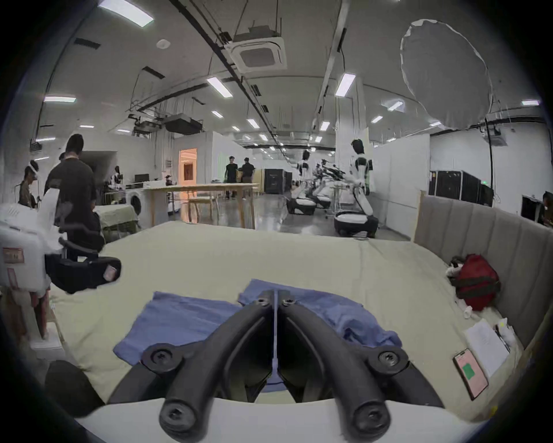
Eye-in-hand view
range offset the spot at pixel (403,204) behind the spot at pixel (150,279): 6.0 feet
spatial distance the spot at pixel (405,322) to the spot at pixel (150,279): 2.7 feet
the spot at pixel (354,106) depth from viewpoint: 14.8 feet
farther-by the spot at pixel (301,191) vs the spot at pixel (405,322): 11.6 feet
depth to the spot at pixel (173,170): 21.9 feet
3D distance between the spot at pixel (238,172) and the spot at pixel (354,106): 16.7 feet
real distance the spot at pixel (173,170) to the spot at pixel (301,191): 21.5 feet
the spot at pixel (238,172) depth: 19.7 feet
